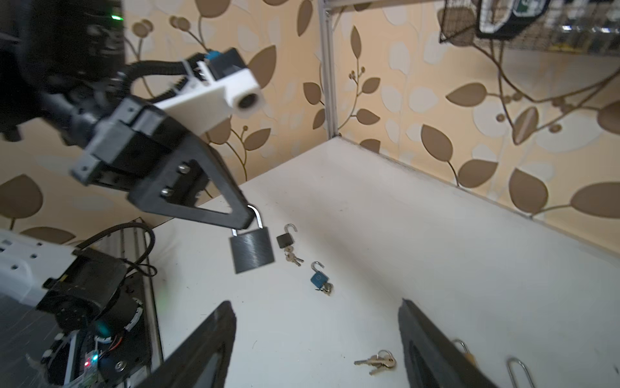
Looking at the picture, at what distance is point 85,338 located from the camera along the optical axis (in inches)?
14.11

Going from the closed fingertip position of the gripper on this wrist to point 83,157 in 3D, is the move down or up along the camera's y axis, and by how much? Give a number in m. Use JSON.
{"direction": "up", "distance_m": 0.069}

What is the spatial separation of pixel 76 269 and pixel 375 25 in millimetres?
801

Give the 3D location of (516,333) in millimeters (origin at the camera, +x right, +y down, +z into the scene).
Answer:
(298, 204, 325)

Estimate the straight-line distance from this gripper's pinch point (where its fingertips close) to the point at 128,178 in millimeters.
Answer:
166

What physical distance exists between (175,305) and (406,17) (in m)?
0.795

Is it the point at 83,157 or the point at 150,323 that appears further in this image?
the point at 150,323

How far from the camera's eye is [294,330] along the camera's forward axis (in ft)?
1.185

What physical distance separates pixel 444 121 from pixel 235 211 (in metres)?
0.592

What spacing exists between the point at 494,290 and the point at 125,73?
56.6 cm

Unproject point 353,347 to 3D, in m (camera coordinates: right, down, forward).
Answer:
(0.054, 0.229, 0.334)

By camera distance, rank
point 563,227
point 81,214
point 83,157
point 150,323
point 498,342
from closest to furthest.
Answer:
point 83,157
point 498,342
point 150,323
point 563,227
point 81,214

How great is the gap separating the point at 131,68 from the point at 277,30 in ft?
1.974

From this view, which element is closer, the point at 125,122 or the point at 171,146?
the point at 125,122

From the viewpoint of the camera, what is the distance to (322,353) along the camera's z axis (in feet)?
1.095

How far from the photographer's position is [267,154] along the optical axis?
32.03 inches

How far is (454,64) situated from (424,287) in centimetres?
46.5

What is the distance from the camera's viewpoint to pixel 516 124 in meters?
0.459

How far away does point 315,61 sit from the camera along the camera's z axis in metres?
0.785

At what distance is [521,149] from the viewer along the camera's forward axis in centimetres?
46.9

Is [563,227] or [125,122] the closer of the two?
[125,122]

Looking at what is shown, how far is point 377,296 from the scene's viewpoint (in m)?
0.389

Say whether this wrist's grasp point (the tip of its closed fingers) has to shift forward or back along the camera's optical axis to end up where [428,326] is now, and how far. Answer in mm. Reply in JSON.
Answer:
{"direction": "back", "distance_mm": 18}

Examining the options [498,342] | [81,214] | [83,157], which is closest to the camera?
[83,157]

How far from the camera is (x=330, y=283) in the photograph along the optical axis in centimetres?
41.8

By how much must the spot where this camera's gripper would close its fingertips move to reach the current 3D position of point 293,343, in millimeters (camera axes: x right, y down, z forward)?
(-39, 182, 254)

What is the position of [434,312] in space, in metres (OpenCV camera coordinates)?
(0.193, 0.192, 0.359)
